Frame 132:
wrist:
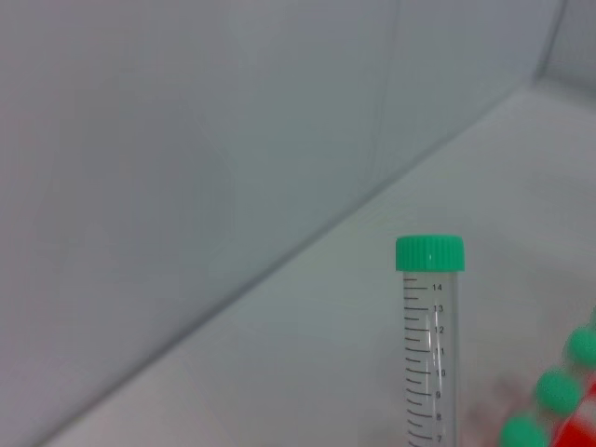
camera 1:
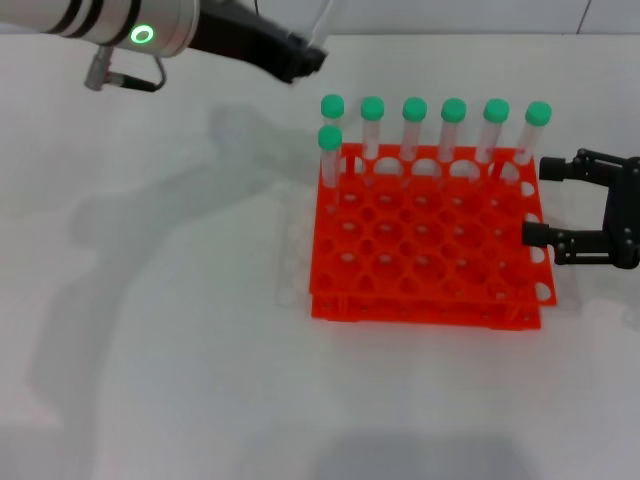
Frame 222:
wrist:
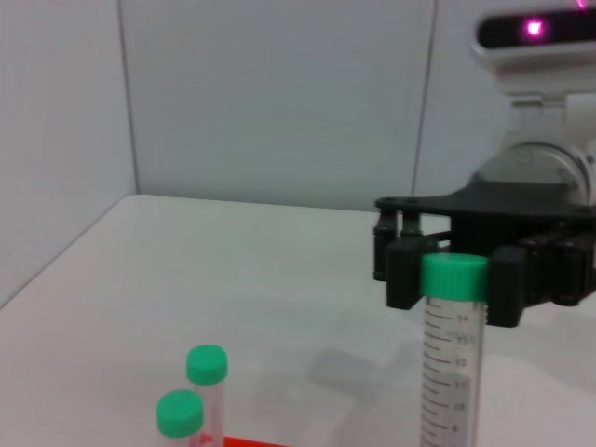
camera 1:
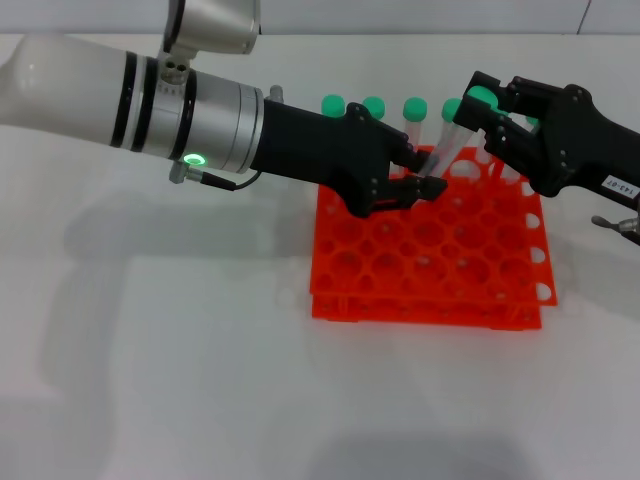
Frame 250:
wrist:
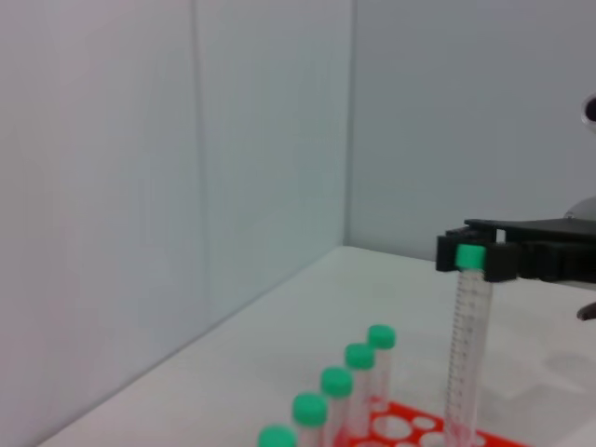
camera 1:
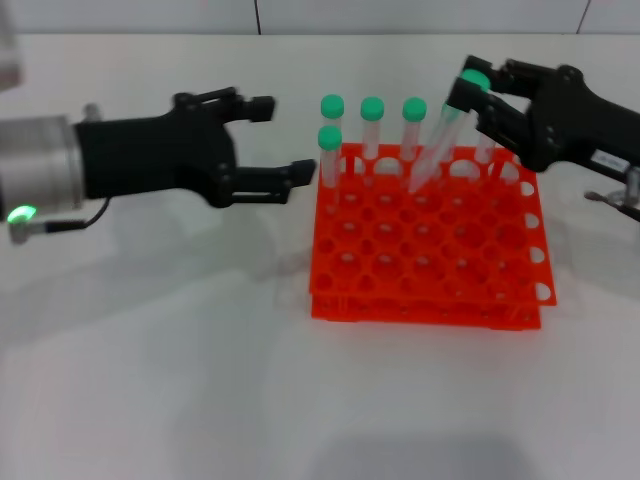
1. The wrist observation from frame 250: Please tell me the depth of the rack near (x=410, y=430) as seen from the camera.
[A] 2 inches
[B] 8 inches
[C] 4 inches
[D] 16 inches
[D]
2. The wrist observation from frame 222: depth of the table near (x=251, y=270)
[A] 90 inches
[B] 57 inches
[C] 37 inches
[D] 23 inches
[D]
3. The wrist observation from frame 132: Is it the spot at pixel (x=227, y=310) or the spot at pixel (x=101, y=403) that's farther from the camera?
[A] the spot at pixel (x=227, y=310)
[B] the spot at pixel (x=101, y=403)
[A]
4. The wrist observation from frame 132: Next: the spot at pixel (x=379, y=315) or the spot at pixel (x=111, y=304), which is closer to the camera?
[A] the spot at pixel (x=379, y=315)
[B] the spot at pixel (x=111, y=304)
[B]
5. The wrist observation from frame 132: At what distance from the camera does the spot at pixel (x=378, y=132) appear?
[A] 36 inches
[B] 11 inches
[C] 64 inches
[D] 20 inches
[D]
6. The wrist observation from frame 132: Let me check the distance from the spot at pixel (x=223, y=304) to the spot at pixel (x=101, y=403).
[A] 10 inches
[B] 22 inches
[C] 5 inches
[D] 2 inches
[C]
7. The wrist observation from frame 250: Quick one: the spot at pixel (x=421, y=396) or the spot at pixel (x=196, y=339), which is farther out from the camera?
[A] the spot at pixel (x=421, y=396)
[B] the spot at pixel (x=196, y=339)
[B]
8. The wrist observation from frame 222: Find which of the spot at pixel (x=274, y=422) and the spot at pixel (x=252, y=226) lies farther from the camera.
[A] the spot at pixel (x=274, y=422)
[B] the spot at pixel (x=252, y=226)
[B]
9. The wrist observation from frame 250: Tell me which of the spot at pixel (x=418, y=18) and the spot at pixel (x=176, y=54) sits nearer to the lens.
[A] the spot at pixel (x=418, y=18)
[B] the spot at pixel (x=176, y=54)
[B]
